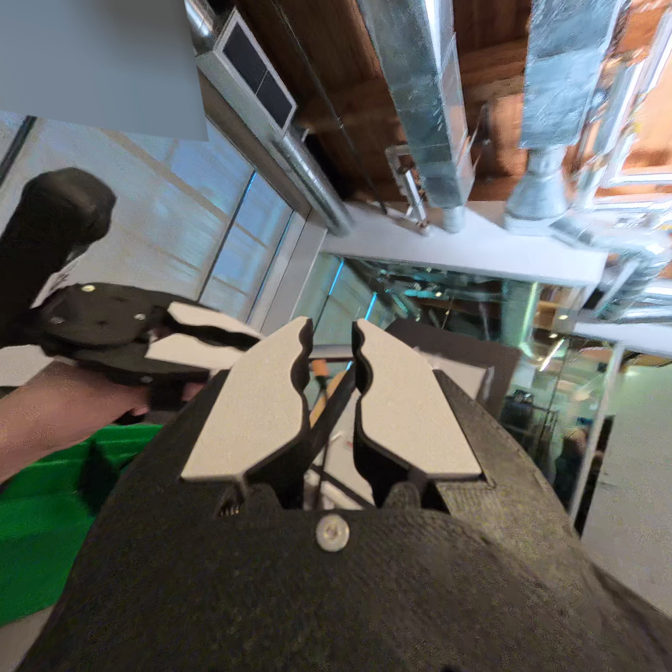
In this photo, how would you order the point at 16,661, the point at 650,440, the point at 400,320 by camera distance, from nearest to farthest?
the point at 16,661 → the point at 400,320 → the point at 650,440

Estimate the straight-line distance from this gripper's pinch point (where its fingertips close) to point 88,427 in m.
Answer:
0.187

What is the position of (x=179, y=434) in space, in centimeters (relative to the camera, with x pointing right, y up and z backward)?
(-4.0, -2.5, -7.3)

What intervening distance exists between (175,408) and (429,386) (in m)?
0.190

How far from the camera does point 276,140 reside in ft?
8.160

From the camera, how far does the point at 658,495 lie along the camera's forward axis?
288.5 centimetres

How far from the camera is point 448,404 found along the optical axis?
0.266 feet

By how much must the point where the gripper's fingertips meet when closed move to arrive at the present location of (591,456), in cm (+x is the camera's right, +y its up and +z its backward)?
(267.0, -127.1, -280.1)

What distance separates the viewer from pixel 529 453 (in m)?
4.555

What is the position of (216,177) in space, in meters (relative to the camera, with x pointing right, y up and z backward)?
(-1.241, 1.639, -2.919)

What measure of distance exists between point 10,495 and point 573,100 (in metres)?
2.539

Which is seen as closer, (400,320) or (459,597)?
(459,597)

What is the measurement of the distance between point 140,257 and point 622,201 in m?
3.867

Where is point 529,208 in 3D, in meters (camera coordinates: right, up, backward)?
(1.584, 1.046, -2.305)

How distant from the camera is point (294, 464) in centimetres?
7.2

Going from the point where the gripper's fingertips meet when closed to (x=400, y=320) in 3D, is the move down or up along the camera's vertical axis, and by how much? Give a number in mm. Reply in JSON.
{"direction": "up", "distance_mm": 34}

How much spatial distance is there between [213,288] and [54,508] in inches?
120.71

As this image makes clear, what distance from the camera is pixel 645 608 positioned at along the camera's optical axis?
2536mm

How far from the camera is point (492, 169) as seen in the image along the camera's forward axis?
2.847 m

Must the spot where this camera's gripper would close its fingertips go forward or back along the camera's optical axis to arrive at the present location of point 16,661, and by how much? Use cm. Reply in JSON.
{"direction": "forward", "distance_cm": 9.9}

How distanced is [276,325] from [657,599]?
4722 mm

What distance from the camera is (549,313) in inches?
163.13

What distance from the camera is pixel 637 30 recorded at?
147.5cm

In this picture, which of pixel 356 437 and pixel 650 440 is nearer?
pixel 356 437

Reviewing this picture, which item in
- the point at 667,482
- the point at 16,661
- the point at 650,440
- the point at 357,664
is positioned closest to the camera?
the point at 357,664

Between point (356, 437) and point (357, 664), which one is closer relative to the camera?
point (357, 664)

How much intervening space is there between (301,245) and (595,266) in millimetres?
3097
